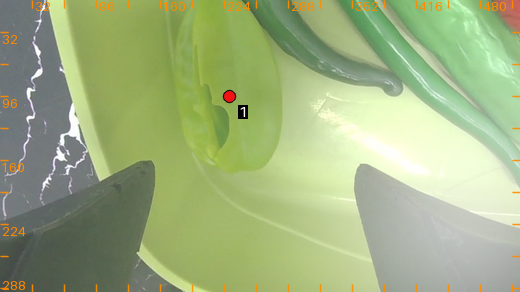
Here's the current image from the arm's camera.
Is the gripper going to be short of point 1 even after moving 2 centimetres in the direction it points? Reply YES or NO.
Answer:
YES
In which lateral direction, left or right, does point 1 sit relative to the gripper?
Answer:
left
